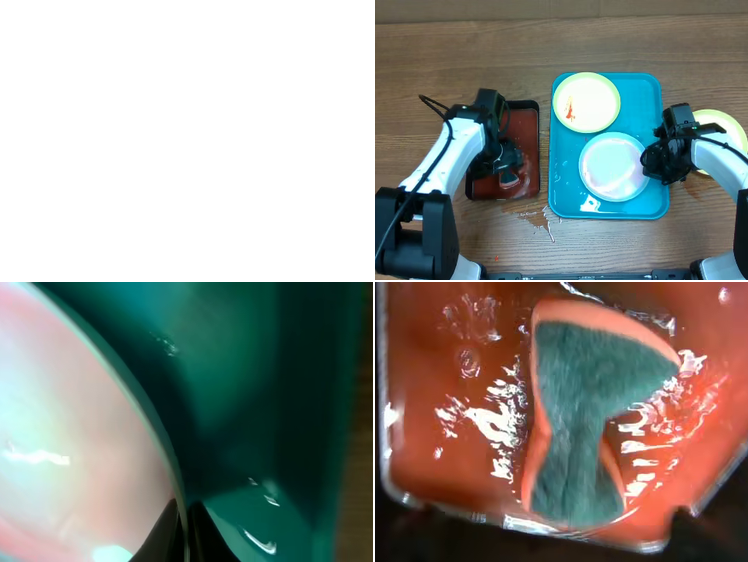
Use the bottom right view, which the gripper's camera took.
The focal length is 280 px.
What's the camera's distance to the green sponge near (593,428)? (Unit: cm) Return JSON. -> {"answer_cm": 10.7}
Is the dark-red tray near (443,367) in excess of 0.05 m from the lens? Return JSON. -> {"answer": true}
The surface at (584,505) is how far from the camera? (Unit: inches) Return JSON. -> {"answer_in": 4.8}
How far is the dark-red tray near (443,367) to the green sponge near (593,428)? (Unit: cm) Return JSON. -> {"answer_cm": 7.0}
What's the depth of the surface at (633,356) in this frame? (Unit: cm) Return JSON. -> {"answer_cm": 9.1}
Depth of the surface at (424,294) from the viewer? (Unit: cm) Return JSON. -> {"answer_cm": 10.5}
